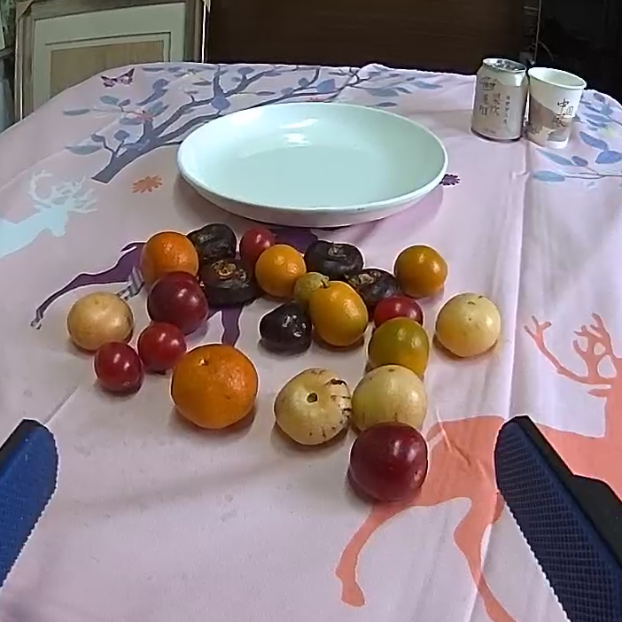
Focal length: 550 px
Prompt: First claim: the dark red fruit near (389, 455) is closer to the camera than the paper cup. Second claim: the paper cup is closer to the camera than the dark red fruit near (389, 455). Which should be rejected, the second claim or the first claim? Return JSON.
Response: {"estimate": "the second claim"}

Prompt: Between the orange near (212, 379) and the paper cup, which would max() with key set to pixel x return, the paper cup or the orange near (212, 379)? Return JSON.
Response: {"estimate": "the paper cup"}

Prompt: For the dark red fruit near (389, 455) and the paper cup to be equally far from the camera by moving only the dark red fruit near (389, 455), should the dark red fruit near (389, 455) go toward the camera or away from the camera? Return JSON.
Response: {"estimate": "away from the camera"}

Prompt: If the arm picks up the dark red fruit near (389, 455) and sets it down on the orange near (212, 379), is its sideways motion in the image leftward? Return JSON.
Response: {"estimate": "yes"}

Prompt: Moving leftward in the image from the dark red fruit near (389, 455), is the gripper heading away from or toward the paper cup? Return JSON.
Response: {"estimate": "away from"}

